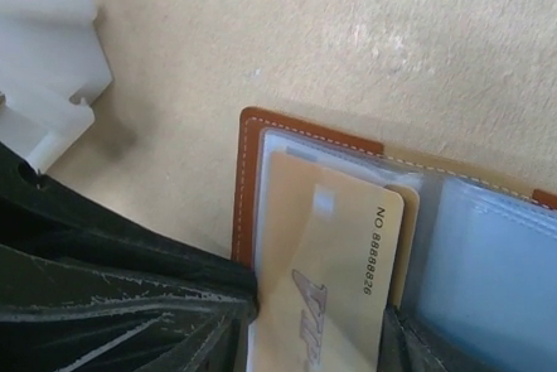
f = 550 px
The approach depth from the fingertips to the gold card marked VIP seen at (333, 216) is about 2 centimetres.
